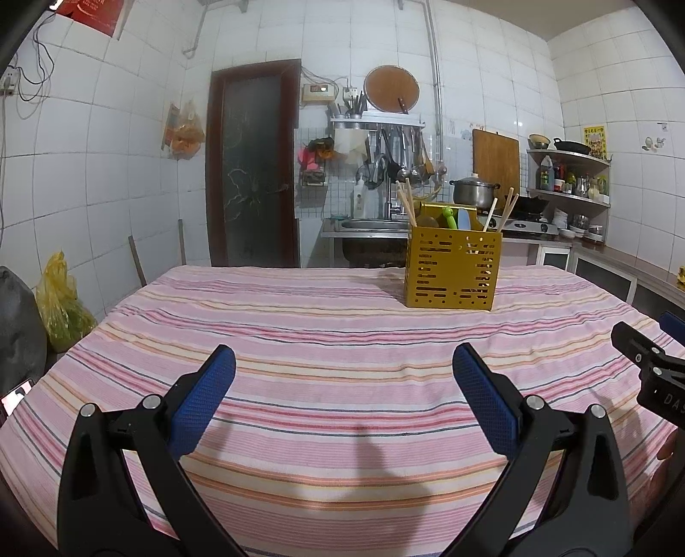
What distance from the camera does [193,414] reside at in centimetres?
6.8

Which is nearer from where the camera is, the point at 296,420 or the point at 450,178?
the point at 296,420

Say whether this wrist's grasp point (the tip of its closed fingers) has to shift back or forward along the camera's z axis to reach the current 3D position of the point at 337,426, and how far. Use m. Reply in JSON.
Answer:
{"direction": "forward", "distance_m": 0.057}

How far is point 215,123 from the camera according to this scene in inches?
57.33

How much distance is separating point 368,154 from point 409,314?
4.464 ft

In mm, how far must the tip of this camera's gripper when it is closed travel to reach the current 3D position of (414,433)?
118

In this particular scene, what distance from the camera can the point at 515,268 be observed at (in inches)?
22.78

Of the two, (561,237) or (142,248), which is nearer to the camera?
(142,248)

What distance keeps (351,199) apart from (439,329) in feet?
4.644

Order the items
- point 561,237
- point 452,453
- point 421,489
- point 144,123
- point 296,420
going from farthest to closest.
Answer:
point 561,237 → point 144,123 → point 296,420 → point 452,453 → point 421,489

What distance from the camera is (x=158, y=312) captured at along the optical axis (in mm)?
343

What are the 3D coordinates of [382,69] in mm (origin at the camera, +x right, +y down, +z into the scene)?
(263, -1350, 1363)

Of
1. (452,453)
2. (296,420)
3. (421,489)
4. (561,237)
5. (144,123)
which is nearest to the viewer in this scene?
(421,489)

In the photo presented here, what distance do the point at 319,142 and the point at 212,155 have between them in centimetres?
75.5

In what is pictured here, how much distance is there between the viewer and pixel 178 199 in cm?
159.0

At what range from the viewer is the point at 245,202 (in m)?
1.651

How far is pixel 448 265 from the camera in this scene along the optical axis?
0.387m

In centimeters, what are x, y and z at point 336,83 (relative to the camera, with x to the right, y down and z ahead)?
(-3.8, -122.3, 139.5)

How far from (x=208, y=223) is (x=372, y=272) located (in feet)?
5.036

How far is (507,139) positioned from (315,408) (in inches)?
83.69

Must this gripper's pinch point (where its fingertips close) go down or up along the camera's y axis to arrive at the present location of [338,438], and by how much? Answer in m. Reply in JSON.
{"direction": "down", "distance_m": 0.093}

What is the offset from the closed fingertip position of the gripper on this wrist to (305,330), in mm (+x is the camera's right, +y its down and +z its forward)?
(-48, 40, 208)

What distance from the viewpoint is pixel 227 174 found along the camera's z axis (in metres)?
1.583

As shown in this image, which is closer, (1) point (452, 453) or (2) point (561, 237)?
(1) point (452, 453)

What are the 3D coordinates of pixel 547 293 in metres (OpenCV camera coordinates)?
(0.425, 0.042, 0.426)

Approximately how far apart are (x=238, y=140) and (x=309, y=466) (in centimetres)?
183.7

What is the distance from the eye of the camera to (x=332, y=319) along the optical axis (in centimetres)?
36.8
